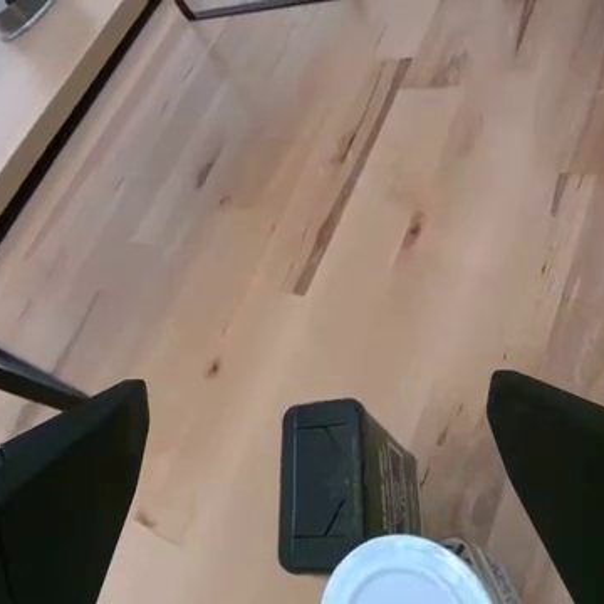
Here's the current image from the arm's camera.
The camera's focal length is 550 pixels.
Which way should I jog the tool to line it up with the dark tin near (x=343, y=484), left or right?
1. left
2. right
2
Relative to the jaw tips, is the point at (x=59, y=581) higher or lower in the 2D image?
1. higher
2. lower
2
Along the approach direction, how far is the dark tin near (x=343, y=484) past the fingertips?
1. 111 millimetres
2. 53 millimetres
2
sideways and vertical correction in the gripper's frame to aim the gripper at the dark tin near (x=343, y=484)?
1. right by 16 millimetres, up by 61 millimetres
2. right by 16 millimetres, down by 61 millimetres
2
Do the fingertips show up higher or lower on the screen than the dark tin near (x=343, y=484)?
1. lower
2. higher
2
